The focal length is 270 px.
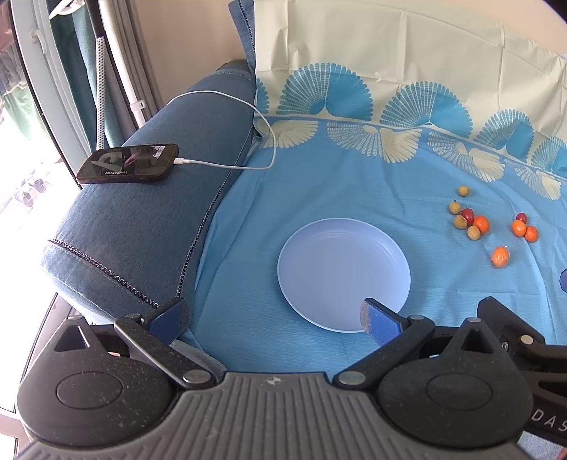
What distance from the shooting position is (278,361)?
0.312 meters

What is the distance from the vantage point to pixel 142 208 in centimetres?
30.2

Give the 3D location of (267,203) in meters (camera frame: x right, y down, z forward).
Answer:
(-0.016, -0.063, 0.491)

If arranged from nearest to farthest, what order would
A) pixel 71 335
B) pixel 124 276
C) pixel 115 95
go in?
pixel 71 335, pixel 124 276, pixel 115 95

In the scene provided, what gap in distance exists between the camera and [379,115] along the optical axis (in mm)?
621

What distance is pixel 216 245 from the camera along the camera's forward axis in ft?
1.426

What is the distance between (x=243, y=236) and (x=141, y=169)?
20.2 cm

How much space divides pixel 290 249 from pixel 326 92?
1.543 feet

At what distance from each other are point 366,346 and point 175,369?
30.7 centimetres

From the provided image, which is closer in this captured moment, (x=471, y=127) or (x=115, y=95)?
(x=471, y=127)

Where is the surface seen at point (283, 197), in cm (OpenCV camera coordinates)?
(1.4, -7.5, 49.9)

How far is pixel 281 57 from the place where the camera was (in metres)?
0.561

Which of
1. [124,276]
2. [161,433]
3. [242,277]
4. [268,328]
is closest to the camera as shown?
[161,433]

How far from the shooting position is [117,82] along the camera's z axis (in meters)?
0.630

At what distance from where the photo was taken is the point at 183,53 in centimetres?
75.0

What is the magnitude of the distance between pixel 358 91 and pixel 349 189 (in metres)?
0.311

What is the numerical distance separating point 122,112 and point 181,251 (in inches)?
27.03

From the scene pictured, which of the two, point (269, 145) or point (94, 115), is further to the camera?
point (94, 115)

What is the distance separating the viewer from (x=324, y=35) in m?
0.513

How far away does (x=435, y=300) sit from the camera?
332 millimetres

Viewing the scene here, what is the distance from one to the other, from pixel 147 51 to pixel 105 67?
284 millimetres

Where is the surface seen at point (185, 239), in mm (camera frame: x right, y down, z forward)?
(-131, 4, 367)
